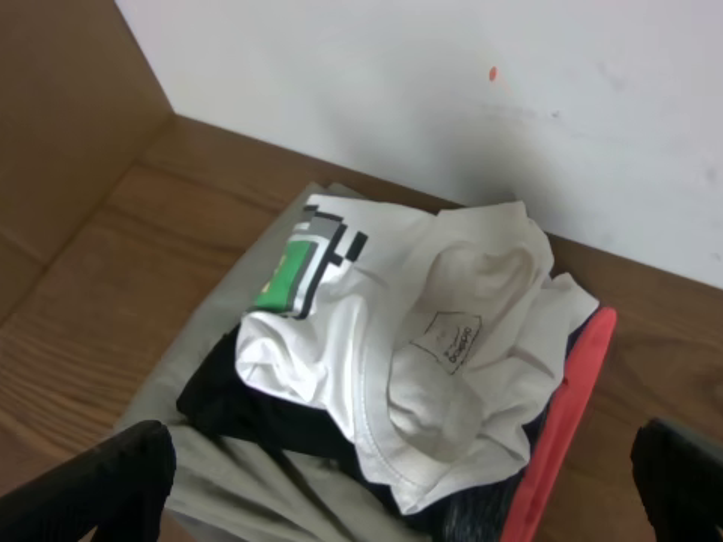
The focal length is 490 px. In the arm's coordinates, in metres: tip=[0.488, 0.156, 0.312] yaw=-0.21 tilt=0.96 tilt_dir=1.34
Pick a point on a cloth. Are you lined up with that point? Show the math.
Cloth: pixel (413, 307)
Where the gripper would land if lowered vertically: (388, 511)
Error right in the image ~ 0.014 m
Error up in the image ~ 0.131 m
Image right, in the arm's axes = (cos(yaw), sin(yaw)) = (cos(-0.21), sin(-0.21)) = (0.978, -0.208)
Image up, in the arm's axes = (-sin(yaw), cos(yaw)) = (0.208, 0.978)
Move = error right * image right + error up * image up = 0.014 * (0.978, -0.208) + 0.131 * (0.208, 0.978) = (0.041, 0.125) m
Goal = tip + move = (0.488, 0.156) + (0.041, 0.125) = (0.529, 0.281) m
Length of the move = sqrt(0.041**2 + 0.125**2) = 0.132 m
Lined up (within 0.02 m)? 0.132 >= 0.02, so no
